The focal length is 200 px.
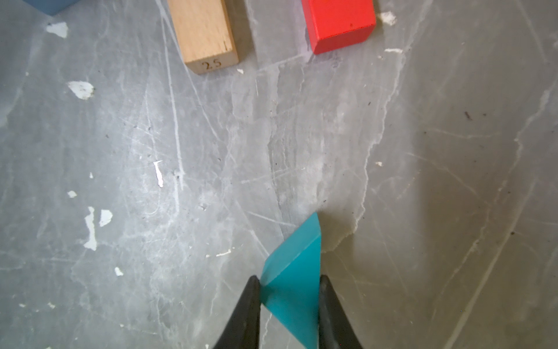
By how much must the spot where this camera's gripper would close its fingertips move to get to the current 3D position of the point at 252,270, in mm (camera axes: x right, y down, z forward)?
(-18, 3, 23)

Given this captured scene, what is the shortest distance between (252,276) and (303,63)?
0.350ft

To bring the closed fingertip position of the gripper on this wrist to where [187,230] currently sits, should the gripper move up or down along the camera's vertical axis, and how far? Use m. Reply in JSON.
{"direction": "up", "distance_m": 0.020}

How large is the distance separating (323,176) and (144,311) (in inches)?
5.16

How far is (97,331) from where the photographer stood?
0.384 ft

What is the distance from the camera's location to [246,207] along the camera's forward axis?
4.54 inches

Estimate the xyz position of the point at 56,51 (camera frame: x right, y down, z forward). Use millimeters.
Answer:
(-122, -62, 106)

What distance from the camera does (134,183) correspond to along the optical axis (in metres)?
0.112

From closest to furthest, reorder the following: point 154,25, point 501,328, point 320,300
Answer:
1. point 320,300
2. point 154,25
3. point 501,328

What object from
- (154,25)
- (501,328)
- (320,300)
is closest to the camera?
(320,300)

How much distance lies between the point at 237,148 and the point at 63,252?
4.56 inches

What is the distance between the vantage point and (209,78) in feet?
0.359

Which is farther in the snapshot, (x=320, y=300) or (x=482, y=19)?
(x=482, y=19)

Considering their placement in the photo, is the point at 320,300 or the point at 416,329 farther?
the point at 416,329

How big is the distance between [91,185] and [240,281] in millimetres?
100

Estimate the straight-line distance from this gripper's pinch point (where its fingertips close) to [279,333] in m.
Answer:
0.047

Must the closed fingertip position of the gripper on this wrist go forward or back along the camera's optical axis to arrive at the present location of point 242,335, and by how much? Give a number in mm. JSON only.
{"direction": "back", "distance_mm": 39}

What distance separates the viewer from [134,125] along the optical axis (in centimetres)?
11.0

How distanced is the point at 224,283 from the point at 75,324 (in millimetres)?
91

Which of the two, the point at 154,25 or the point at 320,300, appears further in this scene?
the point at 154,25

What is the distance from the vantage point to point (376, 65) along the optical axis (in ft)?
0.370

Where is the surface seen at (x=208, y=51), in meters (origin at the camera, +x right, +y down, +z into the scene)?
(-0.035, -0.056, 0.095)

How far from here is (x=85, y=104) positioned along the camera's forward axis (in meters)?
0.108

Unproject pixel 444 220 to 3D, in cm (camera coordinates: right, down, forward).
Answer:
(10.1, 2.6, 12.1)

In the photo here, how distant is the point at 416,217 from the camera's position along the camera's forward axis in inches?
4.73

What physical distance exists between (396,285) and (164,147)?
0.161m

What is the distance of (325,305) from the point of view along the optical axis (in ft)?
0.227
